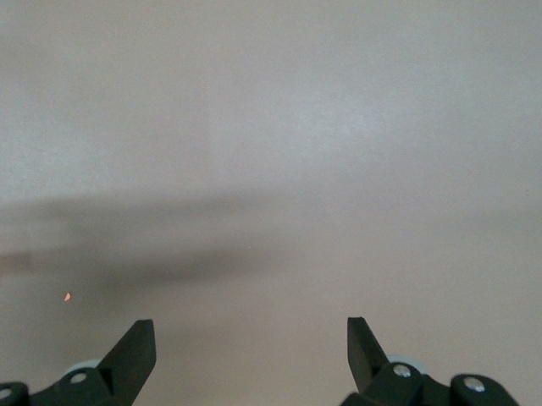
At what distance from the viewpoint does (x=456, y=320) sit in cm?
53.0

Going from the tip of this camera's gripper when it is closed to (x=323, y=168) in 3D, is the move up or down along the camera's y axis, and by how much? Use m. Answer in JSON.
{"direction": "up", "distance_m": 0.113}

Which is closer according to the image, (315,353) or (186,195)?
(186,195)

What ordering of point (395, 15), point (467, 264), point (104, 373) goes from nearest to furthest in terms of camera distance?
point (104, 373) → point (395, 15) → point (467, 264)

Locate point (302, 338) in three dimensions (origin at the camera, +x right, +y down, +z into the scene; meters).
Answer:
(0.048, 0.221, 0.536)

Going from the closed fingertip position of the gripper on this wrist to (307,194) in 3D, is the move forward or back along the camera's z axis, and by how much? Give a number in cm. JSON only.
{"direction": "forward", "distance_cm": 33.5}

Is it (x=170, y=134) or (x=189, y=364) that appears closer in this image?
(x=170, y=134)

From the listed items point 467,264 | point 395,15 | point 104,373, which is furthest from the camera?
point 467,264

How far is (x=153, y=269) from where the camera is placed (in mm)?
519

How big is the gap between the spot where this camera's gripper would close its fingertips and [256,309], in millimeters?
381

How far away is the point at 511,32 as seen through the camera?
462mm

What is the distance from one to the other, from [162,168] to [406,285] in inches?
16.63

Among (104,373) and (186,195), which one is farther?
(186,195)

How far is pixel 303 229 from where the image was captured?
50.8 cm

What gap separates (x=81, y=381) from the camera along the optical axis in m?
0.102

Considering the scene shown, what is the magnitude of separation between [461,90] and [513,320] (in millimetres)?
380

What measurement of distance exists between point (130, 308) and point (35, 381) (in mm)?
212

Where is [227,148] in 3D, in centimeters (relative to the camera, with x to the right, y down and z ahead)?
(-6.8, -8.3, 48.9)

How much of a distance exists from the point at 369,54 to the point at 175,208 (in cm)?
36.5

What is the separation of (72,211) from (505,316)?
711mm

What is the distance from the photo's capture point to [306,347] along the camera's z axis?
538mm

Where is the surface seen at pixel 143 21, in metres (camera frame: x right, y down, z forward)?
(-0.184, -0.260, 0.462)

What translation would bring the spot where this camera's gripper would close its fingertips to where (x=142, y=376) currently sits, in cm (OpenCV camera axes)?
(-4.3, 1.2, -2.9)

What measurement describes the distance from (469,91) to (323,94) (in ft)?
0.705

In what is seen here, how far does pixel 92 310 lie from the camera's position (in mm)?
529

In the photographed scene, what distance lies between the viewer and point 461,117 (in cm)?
48.1

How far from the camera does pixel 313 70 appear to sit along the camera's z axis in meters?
0.471
